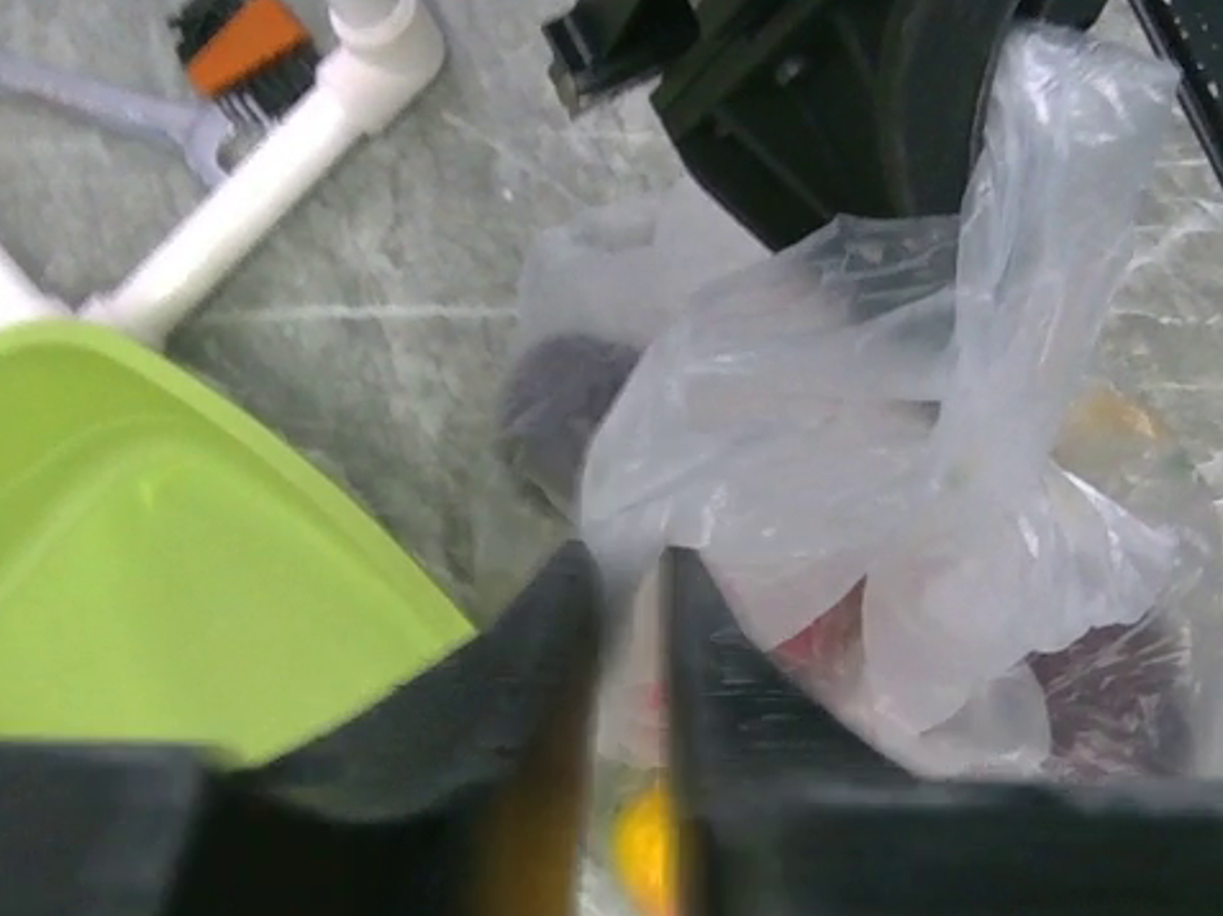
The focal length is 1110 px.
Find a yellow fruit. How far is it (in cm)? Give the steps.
Location: (644, 863)
Edges: (642, 792), (645, 915)
Span in pixels = √((645 − 642)² + (915 − 792)²) = 123 px
Physical span ≈ 3.9 cm
Distance from the camera = focal length × physical span / span in pixels = 1110 × 3.9 / 123 = 35.2 cm
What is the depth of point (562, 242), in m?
0.436
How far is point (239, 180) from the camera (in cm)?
43.1
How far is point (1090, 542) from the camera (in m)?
0.229
